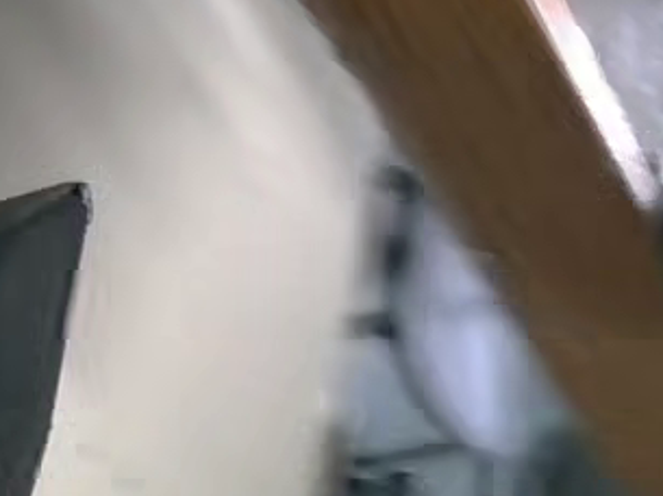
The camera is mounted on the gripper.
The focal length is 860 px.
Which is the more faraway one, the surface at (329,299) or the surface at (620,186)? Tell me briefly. the surface at (329,299)
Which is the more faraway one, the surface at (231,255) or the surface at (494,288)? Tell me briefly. the surface at (231,255)
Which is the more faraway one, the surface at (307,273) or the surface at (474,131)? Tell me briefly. the surface at (307,273)
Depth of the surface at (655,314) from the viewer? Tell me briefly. Looks like 10.1 centimetres.
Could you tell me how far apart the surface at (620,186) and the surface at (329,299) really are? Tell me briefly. I get 18.4 centimetres.
